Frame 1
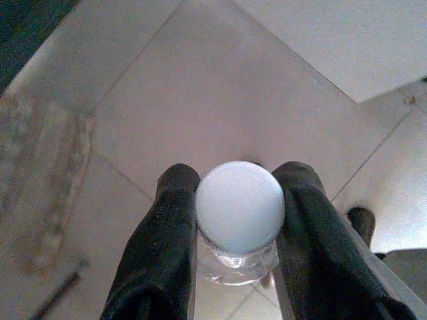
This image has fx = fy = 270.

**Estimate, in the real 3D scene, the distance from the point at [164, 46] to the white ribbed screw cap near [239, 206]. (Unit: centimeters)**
68.4 cm

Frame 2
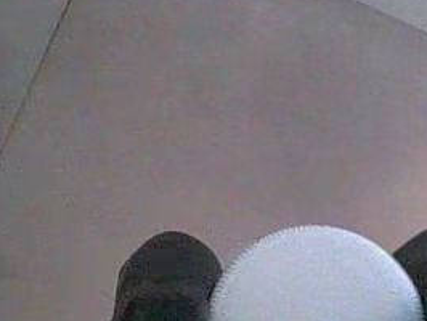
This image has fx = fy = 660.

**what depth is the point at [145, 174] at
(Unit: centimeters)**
69.0 cm

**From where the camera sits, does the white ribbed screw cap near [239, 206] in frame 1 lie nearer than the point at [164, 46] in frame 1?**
yes

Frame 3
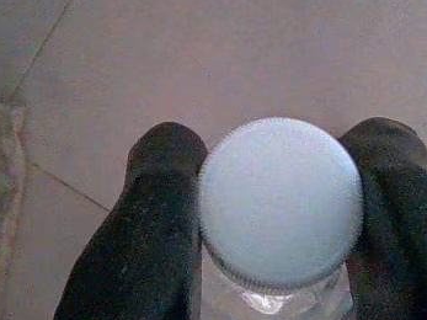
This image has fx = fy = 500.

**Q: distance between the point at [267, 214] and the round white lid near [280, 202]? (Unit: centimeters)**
0.3 cm

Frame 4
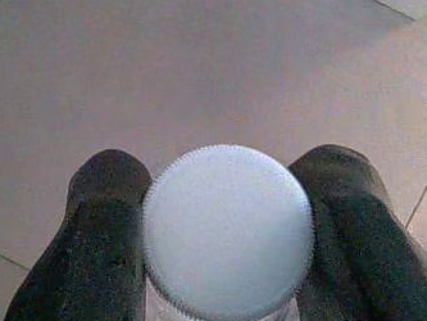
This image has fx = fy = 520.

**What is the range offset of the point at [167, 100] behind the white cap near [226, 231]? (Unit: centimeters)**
57.8 cm

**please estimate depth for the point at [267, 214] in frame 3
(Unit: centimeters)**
8.0 cm

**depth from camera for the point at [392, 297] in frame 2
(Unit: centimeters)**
7.8 cm

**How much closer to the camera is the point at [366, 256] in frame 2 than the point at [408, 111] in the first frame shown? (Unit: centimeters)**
56.3 cm

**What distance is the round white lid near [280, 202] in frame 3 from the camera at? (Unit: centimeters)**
8.0 cm

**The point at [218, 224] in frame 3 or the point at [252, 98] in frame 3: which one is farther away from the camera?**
the point at [252, 98] in frame 3

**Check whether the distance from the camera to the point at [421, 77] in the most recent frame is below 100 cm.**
yes

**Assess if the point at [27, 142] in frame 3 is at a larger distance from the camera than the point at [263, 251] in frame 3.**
yes

